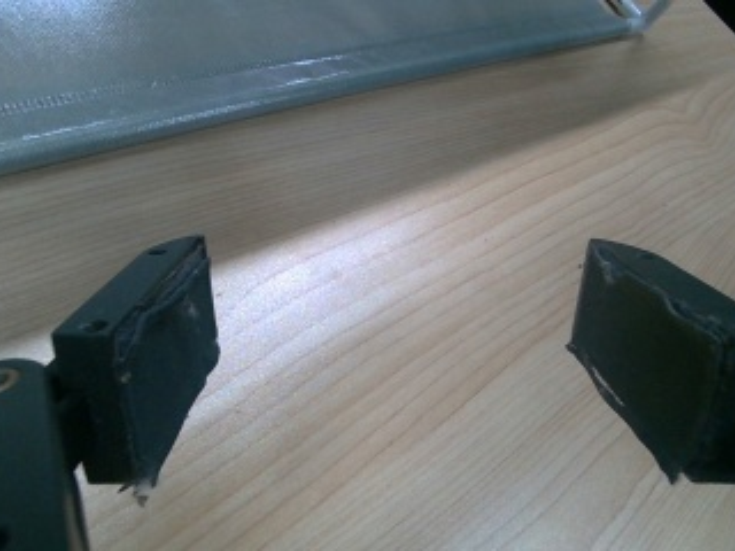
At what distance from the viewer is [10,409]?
0.202ft

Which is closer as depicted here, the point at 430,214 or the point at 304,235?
the point at 304,235

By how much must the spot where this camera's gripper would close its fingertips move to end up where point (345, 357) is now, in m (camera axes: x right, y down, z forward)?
(-0.012, 0.033, 0.068)

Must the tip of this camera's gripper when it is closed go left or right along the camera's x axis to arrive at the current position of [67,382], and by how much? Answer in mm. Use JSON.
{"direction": "left", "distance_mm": 47}

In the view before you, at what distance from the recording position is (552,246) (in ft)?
0.785

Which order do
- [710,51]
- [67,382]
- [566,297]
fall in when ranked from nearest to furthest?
1. [67,382]
2. [566,297]
3. [710,51]

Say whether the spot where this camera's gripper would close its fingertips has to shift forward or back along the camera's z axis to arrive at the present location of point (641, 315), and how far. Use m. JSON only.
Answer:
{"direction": "back", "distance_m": 0.022}

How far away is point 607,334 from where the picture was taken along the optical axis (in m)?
0.096

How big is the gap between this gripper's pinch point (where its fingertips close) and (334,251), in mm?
88

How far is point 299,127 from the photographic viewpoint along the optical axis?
21.5 centimetres

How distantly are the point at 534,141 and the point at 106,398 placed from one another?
25.5 cm

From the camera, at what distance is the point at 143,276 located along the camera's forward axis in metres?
0.085

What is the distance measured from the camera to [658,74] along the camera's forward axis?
1.194 ft

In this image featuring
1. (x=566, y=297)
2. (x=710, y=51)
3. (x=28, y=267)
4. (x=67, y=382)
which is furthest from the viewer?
(x=710, y=51)

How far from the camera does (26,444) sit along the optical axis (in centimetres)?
5.6

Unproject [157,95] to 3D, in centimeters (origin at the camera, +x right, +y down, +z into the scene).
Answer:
(-8.2, -7.0, 19.3)

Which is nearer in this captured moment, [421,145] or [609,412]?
[609,412]

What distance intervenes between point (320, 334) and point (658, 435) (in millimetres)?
113

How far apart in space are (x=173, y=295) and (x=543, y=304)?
0.174m

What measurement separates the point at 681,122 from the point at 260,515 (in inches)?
14.32

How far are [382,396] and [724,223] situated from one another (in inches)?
10.38

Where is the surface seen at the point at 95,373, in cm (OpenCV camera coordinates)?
(-3.8, 1.4, 6.9)

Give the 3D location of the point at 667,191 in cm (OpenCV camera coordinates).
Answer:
(18.0, -5.0, 29.8)

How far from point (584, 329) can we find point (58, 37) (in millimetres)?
210

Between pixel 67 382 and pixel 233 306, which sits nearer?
pixel 67 382

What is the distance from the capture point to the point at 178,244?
0.327 feet

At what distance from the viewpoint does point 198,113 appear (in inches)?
7.67
